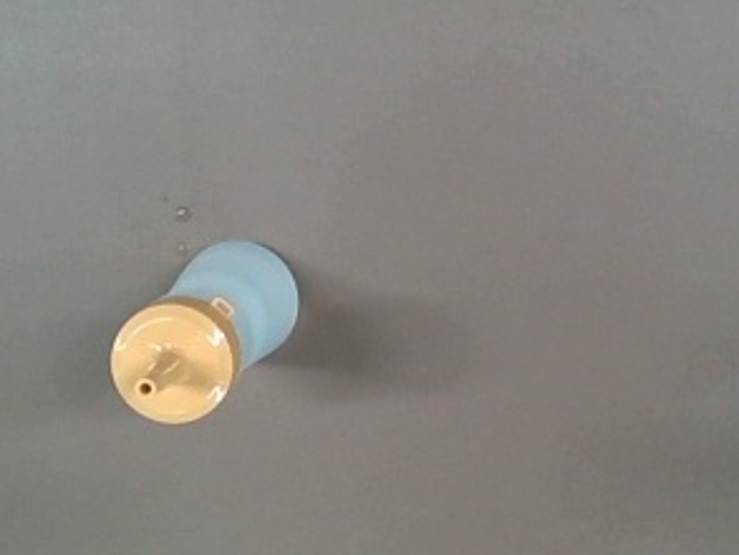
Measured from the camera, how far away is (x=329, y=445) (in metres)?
0.591

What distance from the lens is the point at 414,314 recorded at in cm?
57.3

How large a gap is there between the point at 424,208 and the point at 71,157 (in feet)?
0.681

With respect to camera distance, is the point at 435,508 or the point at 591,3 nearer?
the point at 591,3

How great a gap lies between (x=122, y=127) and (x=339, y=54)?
0.133m

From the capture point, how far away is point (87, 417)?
1.971ft

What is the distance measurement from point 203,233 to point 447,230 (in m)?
0.143

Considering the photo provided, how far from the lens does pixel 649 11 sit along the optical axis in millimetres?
534

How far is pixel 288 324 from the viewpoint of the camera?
560 millimetres

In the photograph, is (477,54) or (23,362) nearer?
(477,54)

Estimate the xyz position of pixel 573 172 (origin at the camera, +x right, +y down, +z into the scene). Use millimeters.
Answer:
(117, -60, 552)

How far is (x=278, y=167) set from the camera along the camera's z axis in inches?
22.28

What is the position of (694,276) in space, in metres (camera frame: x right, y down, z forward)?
(0.189, -0.001, 0.556)

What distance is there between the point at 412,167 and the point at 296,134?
6.9cm

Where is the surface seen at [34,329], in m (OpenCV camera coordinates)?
(-0.199, 0.030, 0.595)

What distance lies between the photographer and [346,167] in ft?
1.845

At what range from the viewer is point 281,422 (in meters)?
0.591

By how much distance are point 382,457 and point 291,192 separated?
0.167m

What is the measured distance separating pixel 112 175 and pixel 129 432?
0.155m

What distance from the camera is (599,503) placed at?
58.3 centimetres

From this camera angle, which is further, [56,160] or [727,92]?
[56,160]
